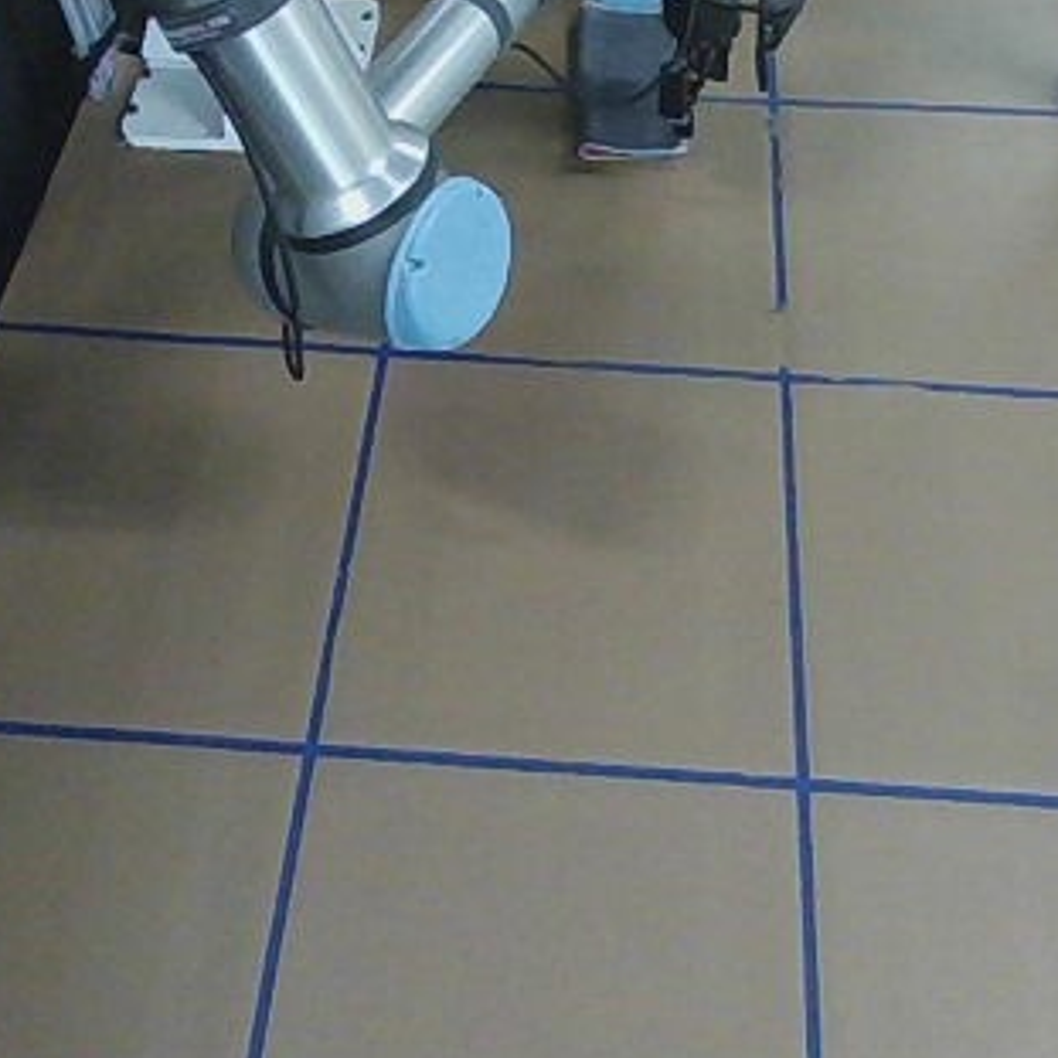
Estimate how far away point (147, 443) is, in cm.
119.6
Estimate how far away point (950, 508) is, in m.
1.16
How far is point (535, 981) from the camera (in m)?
0.93
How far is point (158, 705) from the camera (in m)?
1.04
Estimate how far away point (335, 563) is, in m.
1.12
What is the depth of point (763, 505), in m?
1.16
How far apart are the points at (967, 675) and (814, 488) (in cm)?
21.3
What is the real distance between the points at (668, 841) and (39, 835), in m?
0.49
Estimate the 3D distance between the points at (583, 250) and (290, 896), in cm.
69.9
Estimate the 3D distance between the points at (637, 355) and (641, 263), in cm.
12.1
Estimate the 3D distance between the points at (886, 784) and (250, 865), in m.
0.51
